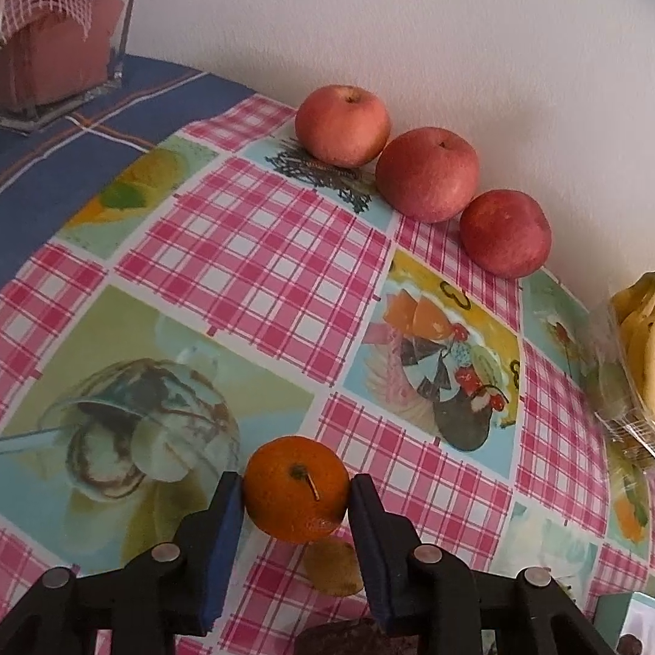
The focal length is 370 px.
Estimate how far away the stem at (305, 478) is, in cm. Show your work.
True size: about 1.1 cm
Edges: (292, 465), (318, 491)
Apparent size = sqrt((318 - 292)^2 + (491 - 465)^2) = 37 px
Depth = focal length * true size / apparent size = 370 * 1.1 / 37 = 11.0 cm
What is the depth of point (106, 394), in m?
0.144
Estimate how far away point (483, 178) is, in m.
0.276
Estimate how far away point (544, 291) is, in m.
0.289
